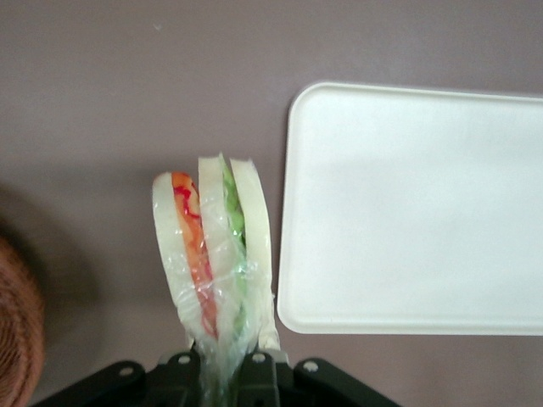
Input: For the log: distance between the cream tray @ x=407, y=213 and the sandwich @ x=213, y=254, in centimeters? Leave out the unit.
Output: 28.0
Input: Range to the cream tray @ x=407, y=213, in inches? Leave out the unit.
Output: 13.8
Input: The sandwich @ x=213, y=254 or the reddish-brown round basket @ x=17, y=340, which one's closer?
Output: sandwich
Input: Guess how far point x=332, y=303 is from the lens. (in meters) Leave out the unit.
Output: 0.372
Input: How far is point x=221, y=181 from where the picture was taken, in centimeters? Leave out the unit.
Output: 13.4
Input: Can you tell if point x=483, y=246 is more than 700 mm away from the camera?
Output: Nope
